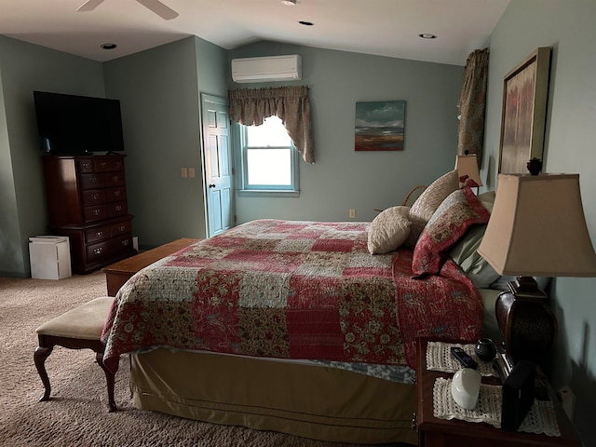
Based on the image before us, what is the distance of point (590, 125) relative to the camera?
1.39 metres

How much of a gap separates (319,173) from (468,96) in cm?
237

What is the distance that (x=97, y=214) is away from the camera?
4.89 m

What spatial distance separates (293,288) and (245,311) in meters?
0.25

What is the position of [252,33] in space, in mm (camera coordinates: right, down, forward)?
(-543, -2279, 5199)

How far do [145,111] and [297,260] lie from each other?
12.8ft

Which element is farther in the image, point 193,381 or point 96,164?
point 96,164

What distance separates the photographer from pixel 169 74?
5.21 metres

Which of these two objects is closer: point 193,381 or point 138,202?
point 193,381

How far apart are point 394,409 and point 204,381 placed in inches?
36.4

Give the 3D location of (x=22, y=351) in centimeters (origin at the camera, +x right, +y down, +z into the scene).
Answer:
(-189, 88, 297)

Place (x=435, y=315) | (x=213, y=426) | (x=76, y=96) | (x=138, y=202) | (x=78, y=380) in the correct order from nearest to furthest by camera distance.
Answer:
1. (x=435, y=315)
2. (x=213, y=426)
3. (x=78, y=380)
4. (x=76, y=96)
5. (x=138, y=202)

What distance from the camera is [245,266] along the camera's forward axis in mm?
2246

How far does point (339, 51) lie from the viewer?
5398mm

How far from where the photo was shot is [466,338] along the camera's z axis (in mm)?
1773

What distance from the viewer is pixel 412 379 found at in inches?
73.2

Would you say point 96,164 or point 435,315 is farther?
point 96,164

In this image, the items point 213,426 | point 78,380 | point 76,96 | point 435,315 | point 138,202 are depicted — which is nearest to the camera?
point 435,315

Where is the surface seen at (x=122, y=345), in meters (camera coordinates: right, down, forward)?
(-0.83, 0.57, 2.04)

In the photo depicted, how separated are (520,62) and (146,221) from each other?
4.67 meters

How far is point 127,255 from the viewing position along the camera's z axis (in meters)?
5.30

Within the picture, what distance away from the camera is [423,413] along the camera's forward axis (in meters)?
1.20

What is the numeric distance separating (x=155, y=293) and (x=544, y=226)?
167 centimetres
